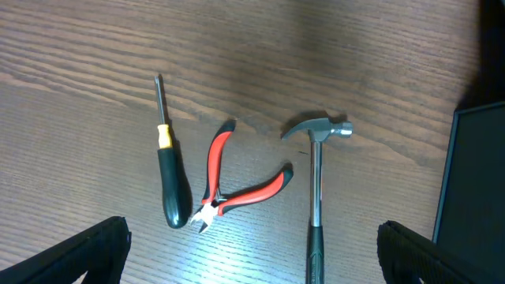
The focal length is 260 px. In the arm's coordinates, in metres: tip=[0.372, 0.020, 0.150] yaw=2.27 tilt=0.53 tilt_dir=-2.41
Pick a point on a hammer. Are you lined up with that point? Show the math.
Hammer: pixel (319, 126)
Spot straight below the gripper: (255, 188)
Offset right in the picture ≈ 0.061 m
Offset up in the picture ≈ 0.061 m
Picture right, in the arm's axes = (cos(yaw), sin(yaw)) = (cos(2.27), sin(2.27)) = (-0.644, 0.765)
Picture up, in the arm's axes = (-sin(yaw), cos(yaw)) = (-0.765, -0.644)
Move = offset right × picture right + offset up × picture up = 0.061 × (-0.644, 0.765) + 0.061 × (-0.765, -0.644) = (-0.086, 0.007) m
New position = tip + move = (0.372, 0.020) + (-0.086, 0.007) = (0.286, 0.027) m
Distance to move = √((-0.086)² + 0.007²) = 0.086 m
Lined up (within 0.02 m)? 0.086 ≥ 0.02, so no
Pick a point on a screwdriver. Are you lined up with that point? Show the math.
Screwdriver: pixel (176, 199)
Spot straight below the gripper: (255, 188)
Offset right in the picture ≈ -0.073 m
Offset up in the picture ≈ -0.011 m
Picture right, in the arm's axes = (cos(yaw), sin(yaw)) = (cos(2.27), sin(2.27)) = (-0.644, 0.765)
Picture up, in the arm's axes = (-sin(yaw), cos(yaw)) = (-0.765, -0.644)
Move = offset right × picture right + offset up × picture up = -0.073 × (-0.644, 0.765) + (-0.011) × (-0.765, -0.644) = (0.055, -0.049) m
New position = tip + move = (0.372, 0.020) + (0.055, -0.049) = (0.427, -0.029) m
Distance to move = √(0.055² + (-0.049)²) = 0.074 m
Lined up (within 0.02 m)? 0.074 ≥ 0.02, so no
